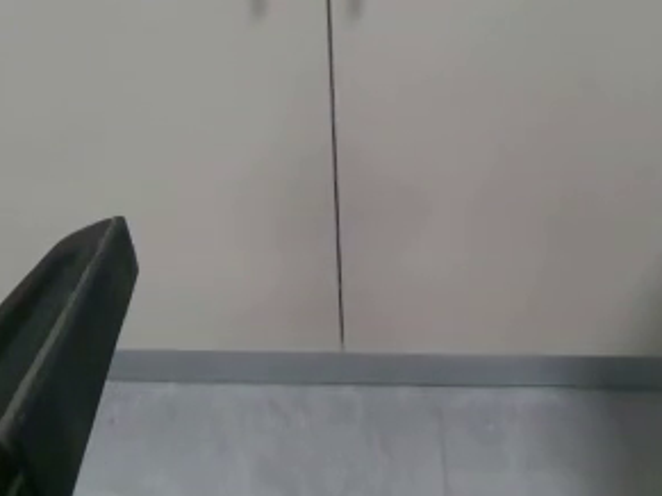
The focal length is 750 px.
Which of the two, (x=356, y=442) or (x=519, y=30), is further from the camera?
(x=356, y=442)

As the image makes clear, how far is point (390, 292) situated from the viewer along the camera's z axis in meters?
0.859

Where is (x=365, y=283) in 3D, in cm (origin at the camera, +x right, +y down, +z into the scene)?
(3.9, 4.1, 85.3)

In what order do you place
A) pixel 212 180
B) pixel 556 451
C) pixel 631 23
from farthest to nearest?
pixel 556 451 → pixel 212 180 → pixel 631 23

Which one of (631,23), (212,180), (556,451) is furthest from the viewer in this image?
(556,451)

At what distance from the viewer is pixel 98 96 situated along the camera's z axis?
719mm

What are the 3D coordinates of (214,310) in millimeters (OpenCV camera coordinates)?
(-138, 75, 886)

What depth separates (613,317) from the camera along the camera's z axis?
2.844ft

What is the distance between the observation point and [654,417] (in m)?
0.954

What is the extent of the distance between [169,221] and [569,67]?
17.24 inches

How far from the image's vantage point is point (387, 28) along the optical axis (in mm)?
664

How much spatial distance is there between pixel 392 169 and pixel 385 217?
61 millimetres

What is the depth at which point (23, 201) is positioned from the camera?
2.617ft

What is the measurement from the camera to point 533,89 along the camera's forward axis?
2.274 ft

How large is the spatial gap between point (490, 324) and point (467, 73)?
329mm

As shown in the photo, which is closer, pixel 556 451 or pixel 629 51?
pixel 629 51

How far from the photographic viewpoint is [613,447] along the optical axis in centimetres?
92.0

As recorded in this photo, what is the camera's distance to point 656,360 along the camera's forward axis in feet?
3.182

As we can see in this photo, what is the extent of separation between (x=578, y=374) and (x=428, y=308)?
27.0 centimetres

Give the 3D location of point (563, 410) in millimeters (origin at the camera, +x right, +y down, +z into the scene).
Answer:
(310, 218, 970)

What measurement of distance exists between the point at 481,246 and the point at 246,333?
0.999 ft

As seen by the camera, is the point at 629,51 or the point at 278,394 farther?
the point at 278,394

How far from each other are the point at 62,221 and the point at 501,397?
0.601 m
